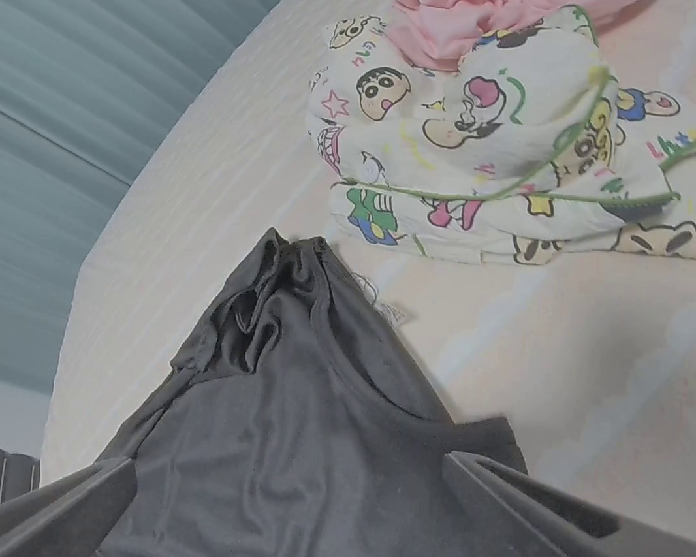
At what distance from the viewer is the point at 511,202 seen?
6.65 inches

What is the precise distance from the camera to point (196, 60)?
118.7cm

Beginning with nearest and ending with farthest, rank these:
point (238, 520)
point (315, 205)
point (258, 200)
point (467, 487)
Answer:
1. point (467, 487)
2. point (238, 520)
3. point (315, 205)
4. point (258, 200)

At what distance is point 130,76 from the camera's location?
3.550 feet

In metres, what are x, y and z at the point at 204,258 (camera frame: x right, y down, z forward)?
(-0.180, -0.026, 0.402)

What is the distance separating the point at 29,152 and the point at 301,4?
1268 mm

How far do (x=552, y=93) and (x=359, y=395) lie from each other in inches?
7.19

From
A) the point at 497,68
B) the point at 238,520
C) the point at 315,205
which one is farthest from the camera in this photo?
the point at 315,205

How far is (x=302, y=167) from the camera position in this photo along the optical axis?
1.168 feet

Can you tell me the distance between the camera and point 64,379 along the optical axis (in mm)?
648

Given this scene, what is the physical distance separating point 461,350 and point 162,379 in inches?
12.87

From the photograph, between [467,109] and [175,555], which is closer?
[467,109]

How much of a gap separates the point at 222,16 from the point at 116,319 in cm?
131.8

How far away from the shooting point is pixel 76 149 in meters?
1.107

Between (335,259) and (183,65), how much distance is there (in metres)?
1.433

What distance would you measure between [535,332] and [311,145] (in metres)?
0.296

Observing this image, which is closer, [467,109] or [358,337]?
[467,109]

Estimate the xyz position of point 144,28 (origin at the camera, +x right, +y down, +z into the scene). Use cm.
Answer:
(-75.1, -101.6, 100.4)

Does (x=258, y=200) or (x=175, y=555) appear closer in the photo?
(x=175, y=555)

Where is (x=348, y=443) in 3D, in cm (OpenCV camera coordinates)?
(0.3, 9.3, 18.2)

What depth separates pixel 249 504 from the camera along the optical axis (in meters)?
0.200

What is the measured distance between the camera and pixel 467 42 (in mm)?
216

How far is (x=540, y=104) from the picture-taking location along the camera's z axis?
143mm
